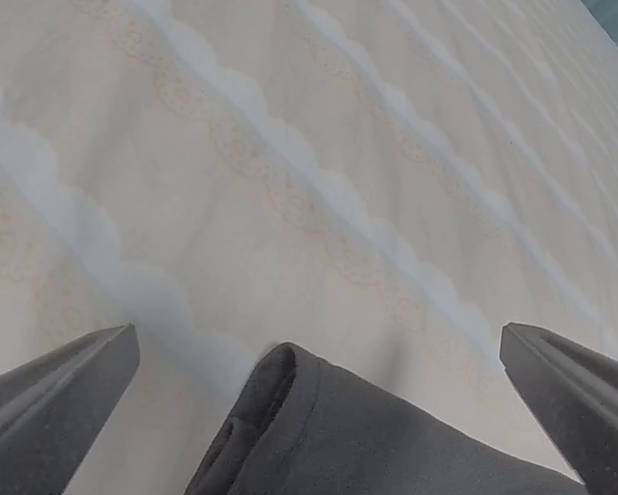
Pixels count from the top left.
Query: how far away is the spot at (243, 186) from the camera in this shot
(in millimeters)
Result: 137
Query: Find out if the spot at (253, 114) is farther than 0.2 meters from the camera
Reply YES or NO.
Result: NO
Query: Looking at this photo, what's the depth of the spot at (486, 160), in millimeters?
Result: 225
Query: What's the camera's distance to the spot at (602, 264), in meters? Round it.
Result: 0.27
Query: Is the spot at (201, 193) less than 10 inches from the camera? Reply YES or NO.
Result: YES
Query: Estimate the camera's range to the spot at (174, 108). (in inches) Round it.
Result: 5
